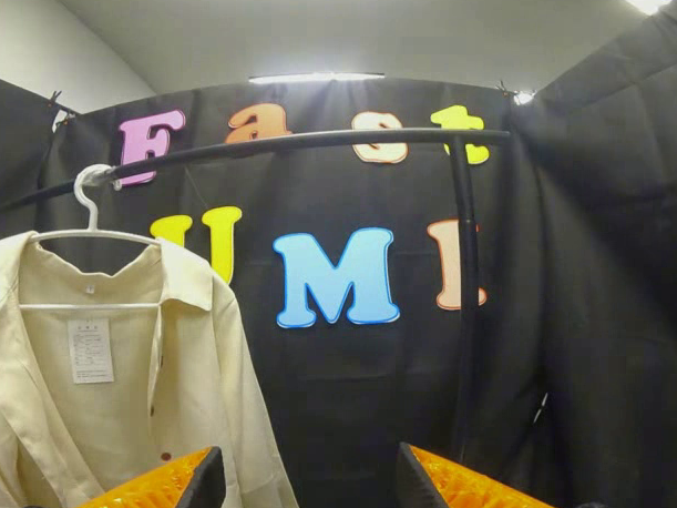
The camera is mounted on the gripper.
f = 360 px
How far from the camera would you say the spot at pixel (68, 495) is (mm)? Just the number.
221
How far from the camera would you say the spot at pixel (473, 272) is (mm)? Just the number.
339
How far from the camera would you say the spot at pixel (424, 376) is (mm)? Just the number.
926
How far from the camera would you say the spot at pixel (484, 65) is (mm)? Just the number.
2368
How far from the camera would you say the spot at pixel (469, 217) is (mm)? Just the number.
331
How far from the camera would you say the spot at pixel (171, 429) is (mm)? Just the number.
360
